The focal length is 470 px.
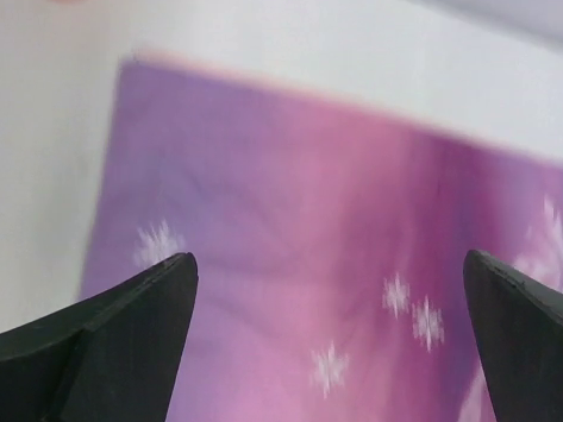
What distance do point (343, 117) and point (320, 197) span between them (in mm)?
87

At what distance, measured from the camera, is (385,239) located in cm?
45.0

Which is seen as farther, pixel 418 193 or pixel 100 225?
pixel 418 193

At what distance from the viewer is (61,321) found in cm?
9.5

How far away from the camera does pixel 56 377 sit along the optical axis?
0.260ft

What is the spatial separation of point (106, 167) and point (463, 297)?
36.2cm

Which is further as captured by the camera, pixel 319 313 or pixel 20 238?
pixel 319 313

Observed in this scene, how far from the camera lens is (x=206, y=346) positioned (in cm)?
38.9

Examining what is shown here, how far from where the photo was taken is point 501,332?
0.111 m

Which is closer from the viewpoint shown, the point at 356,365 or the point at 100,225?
the point at 100,225

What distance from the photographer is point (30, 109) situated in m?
0.377

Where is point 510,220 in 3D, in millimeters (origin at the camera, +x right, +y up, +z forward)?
(259, -11, 505)

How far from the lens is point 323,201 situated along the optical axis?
0.437 meters

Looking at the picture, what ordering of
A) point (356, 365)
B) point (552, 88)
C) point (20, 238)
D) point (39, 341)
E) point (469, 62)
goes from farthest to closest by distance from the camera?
1. point (552, 88)
2. point (469, 62)
3. point (356, 365)
4. point (20, 238)
5. point (39, 341)

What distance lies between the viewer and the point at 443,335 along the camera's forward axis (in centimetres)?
45.4

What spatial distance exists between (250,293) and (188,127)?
152 mm

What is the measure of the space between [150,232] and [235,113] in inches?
5.05

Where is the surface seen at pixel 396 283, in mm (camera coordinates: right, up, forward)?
(113, -71, 446)

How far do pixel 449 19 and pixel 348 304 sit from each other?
1.138ft

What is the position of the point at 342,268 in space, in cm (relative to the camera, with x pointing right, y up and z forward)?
(5.7, -5.3, 43.2)

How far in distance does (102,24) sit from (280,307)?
28.4 cm

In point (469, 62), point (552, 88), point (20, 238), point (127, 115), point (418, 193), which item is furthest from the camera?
point (552, 88)

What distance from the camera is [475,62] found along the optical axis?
0.520 m
